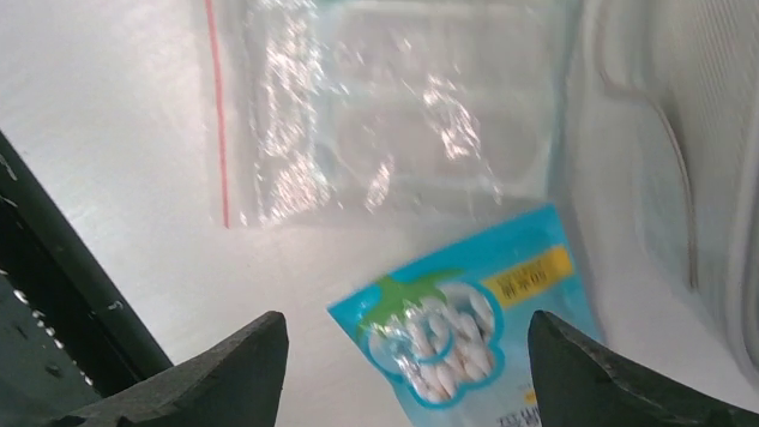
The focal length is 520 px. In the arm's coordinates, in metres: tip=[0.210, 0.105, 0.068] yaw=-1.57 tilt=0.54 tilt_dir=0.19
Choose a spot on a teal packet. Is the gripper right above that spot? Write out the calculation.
Teal packet: pixel (435, 322)
Spot straight below the gripper: (423, 259)
Gap right in the image: about 0.005 m
Gap up in the image: about -0.025 m
Image right, in the arm's axes = (cos(yaw), sin(yaw)) = (cos(-1.57), sin(-1.57)) = (0.001, -1.000)
Image up, in the arm's axes = (-sin(yaw), cos(yaw)) = (1.000, 0.001)
Move = gap right * image right + gap up * image up = 0.005 * (0.001, -1.000) + (-0.025) * (1.000, 0.001) = (-0.025, -0.005) m
Goal = tip + move = (0.210, 0.105) + (-0.025, -0.005) = (0.185, 0.100) m
Distance to move = sqrt((-0.025)^2 + (-0.005)^2) = 0.025 m
Lined up (within 0.02 m)? 0.025 >= 0.02, so no
